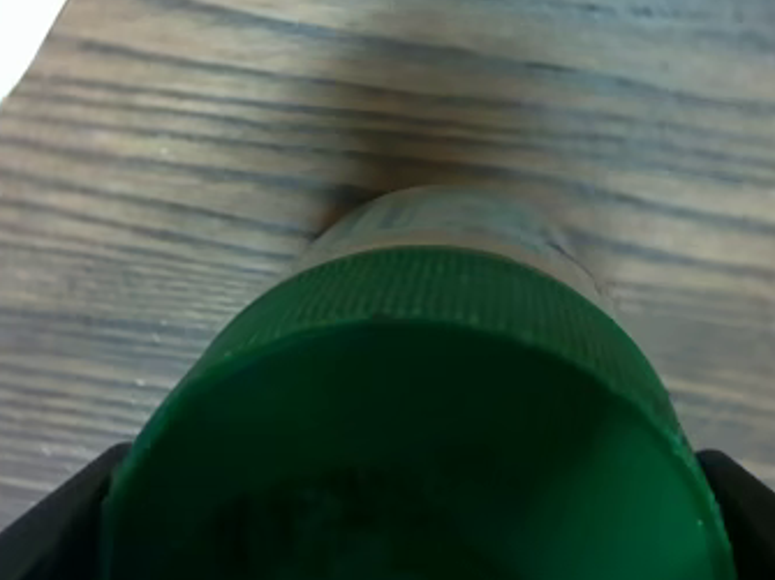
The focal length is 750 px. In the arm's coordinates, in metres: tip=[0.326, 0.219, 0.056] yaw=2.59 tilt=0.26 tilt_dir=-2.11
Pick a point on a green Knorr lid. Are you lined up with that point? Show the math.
Green Knorr lid: pixel (408, 470)
Spot straight below the gripper: (442, 328)
Gap right in the image ≈ -0.003 m
Gap up in the image ≈ 0.020 m (measured in the arm's xy plane; from this camera angle, the point appears below the landing spot)
Image right, in the arm's axes = (cos(yaw), sin(yaw)) = (cos(2.59), sin(2.59)) = (-0.852, 0.524)
Image up, in the arm's axes = (-sin(yaw), cos(yaw)) = (-0.524, -0.852)
Move = gap right × image right + gap up × image up = -0.003 × (-0.852, 0.524) + 0.020 × (-0.524, -0.852) = (-0.008, -0.019) m
New position = tip + move = (0.326, 0.219) + (-0.008, -0.019) = (0.318, 0.200) m
Distance to move = √((-0.008)² + (-0.019)²) = 0.021 m
Lined up (within 0.02 m)? 0.021 ≥ 0.02, so no
